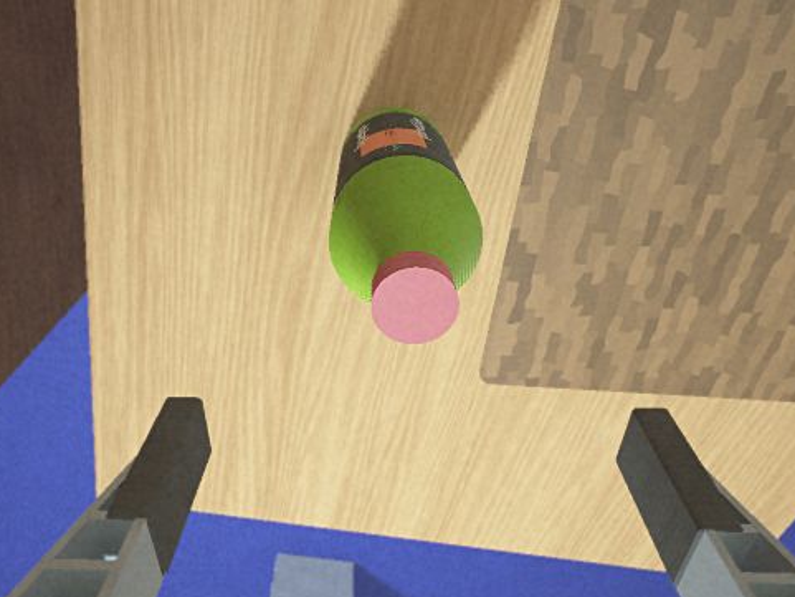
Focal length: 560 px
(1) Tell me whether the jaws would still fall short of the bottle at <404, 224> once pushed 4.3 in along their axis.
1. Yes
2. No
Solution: 2.
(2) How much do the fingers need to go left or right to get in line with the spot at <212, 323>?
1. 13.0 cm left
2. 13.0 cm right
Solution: 1.
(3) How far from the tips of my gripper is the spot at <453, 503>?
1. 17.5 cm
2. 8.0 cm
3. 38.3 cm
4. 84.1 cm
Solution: 3.
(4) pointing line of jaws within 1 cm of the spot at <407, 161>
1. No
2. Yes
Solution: 1.
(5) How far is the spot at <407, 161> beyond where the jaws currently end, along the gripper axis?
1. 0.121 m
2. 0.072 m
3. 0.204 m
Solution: 1.
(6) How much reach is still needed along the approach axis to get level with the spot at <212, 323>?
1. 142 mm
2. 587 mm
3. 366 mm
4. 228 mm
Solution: 4.
